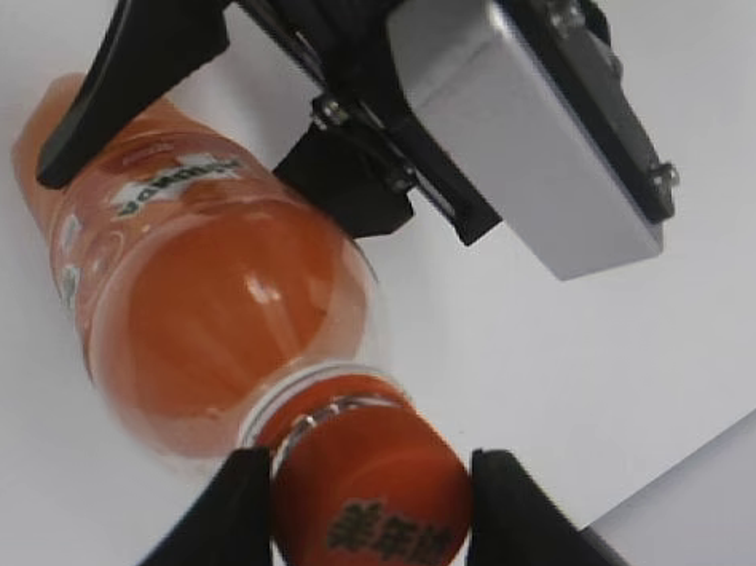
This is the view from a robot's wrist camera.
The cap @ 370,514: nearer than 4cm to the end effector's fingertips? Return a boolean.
True

